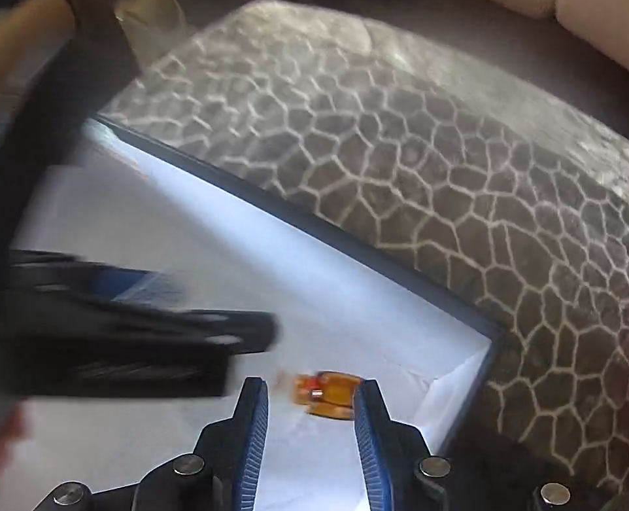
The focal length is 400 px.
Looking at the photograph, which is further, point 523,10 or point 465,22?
point 465,22

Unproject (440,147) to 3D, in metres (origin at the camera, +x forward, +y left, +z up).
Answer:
(0.312, -0.103, 0.090)

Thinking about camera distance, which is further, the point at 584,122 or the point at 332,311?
the point at 584,122

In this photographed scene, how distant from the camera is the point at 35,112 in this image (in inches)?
3.18

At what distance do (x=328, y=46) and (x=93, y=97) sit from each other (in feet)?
1.141

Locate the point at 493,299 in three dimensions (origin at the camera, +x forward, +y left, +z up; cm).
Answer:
(25.2, -12.1, -2.8)

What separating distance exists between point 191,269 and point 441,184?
0.195 metres

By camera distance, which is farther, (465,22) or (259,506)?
(465,22)

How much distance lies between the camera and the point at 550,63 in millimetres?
672

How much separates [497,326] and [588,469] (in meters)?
0.174

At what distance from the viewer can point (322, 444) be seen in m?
0.216

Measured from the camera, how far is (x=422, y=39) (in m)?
0.383

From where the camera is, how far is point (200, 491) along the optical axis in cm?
6.8

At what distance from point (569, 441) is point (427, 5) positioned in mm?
883

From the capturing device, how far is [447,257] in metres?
0.268

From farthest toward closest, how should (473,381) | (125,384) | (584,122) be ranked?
(584,122) > (473,381) > (125,384)

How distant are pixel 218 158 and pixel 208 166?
153 mm

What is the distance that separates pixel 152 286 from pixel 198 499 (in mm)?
225

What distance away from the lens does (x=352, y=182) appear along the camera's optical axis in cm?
30.1

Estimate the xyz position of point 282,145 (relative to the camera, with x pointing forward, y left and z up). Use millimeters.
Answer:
(322, 26, 91)

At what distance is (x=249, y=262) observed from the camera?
248 millimetres

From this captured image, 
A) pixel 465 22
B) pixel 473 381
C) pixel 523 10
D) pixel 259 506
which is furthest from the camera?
pixel 465 22

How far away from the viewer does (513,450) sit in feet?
0.678
